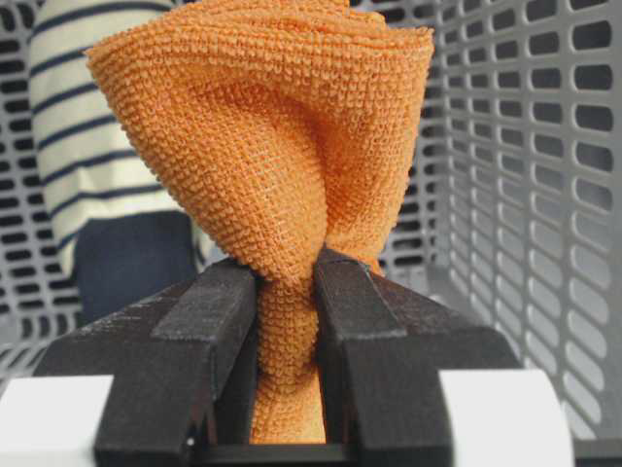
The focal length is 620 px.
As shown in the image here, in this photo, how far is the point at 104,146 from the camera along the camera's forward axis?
333 mm

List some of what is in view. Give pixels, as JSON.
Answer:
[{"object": "orange cloth", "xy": [283, 146]}]

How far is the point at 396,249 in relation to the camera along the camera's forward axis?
48.2 cm
